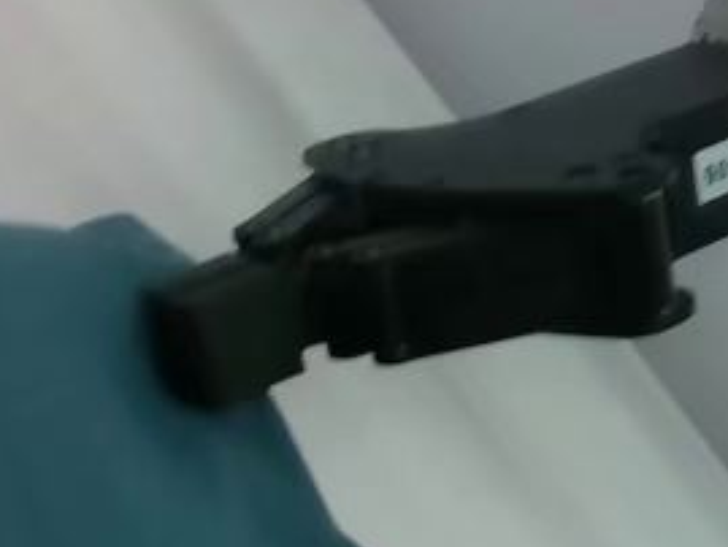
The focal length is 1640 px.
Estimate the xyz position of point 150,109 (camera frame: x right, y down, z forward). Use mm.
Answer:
(-56, -43, 442)

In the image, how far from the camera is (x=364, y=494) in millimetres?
386

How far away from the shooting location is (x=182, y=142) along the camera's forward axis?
445 millimetres

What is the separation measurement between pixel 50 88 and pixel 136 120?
0.117ft

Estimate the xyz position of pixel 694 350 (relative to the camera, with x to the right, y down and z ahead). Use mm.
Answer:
(153, 36, 761)

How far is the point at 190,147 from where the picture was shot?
44.8 cm

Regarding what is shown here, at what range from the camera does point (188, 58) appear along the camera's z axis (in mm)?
497

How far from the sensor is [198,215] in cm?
41.9

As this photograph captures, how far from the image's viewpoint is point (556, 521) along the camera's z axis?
0.485 meters

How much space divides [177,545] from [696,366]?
0.515 metres

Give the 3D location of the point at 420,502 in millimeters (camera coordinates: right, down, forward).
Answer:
(14, 58, 412)

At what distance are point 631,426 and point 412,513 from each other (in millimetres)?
250

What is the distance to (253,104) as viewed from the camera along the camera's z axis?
0.518 metres

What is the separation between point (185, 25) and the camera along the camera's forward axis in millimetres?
515

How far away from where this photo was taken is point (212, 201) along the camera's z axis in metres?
0.434

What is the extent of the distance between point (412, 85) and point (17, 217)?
0.396 metres
